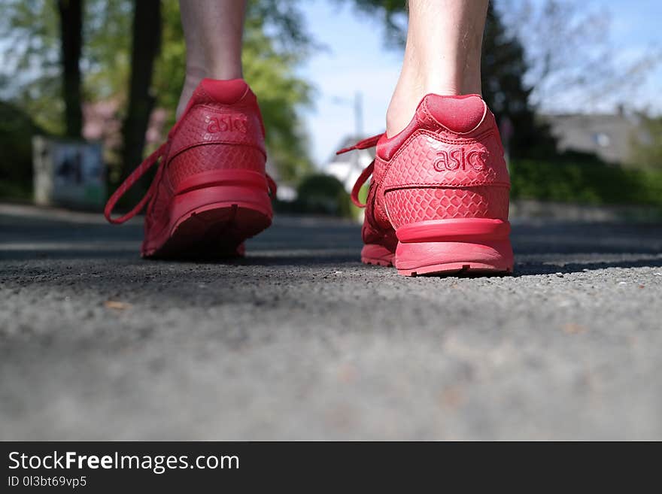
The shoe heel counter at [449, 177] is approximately seven centimetres in width.
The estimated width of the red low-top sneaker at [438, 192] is eleven centimetres.
